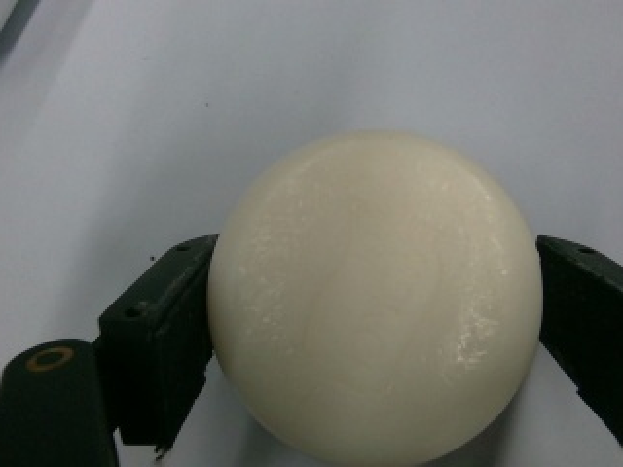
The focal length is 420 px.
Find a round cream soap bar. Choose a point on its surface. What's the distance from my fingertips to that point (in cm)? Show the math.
Where the fingertips would meet: at (376, 261), depth ≈ 11.4 cm
Round cream soap bar: at (376, 273), depth ≈ 7.2 cm
Forward = object depth − fingertip depth = 7.2 − 11.4 = -4.2 cm
Right of the fingertips ≈ -0.3 cm
Down from the fingertips ≈ -0.1 cm
Total distance = √(forward² + right² + down²) = √((-4.2)² + (-0.3)² + (-0.1)²) = 4.2 cm
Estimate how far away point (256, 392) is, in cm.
7.2
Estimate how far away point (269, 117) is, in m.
0.123
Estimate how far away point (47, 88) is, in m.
0.128
